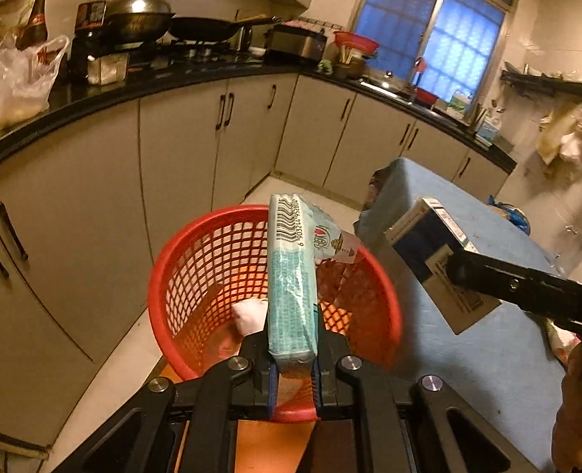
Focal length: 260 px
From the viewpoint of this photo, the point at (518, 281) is 0.09 meters away.
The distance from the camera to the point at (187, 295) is 0.23 meters.
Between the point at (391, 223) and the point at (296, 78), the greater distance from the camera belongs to the point at (296, 78).
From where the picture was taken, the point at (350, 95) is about 1.30 meters away.
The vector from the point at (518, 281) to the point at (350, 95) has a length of 1.49 meters.
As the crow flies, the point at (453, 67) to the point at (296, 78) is 1.35 meters.
